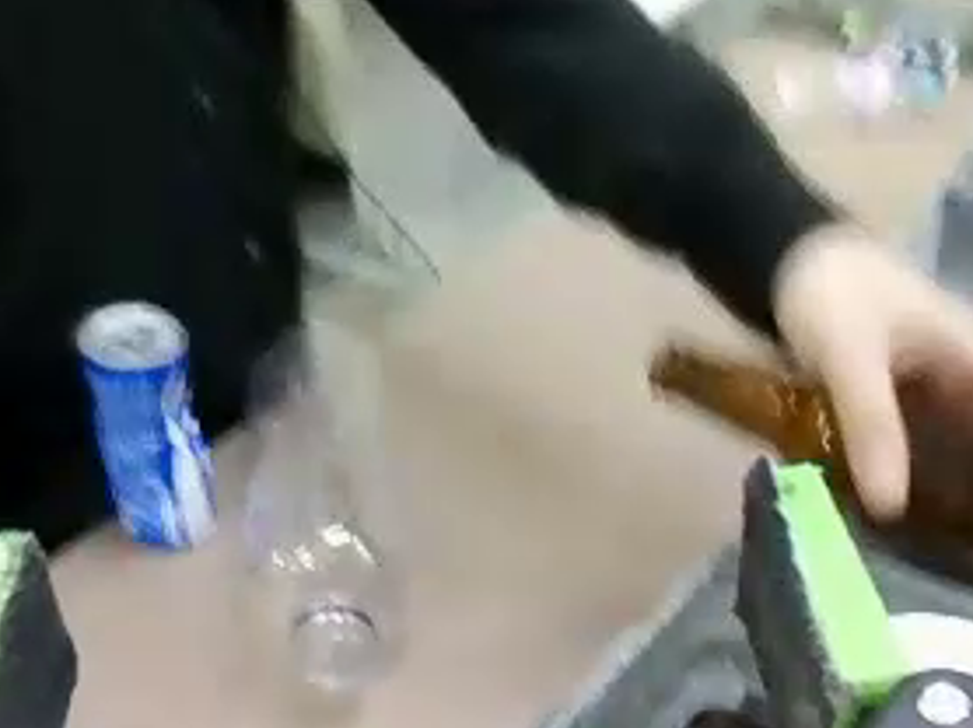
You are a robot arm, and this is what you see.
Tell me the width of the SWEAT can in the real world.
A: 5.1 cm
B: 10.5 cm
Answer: A: 5.1 cm
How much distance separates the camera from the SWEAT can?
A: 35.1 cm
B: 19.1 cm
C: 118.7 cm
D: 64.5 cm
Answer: D: 64.5 cm
